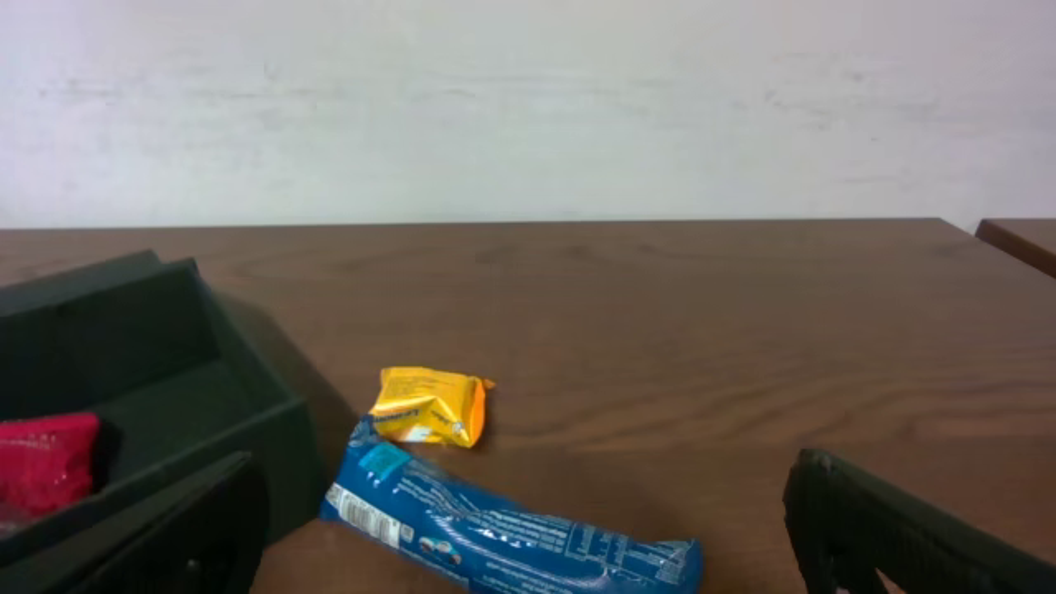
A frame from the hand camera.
Prompt: Measured from the blue packet near 504,550, is the yellow packet near 426,411 up or down in the camera frame?
Response: up

Prompt: Is the width of the yellow packet near 426,411 shorter than 2 centimeters?
Response: no

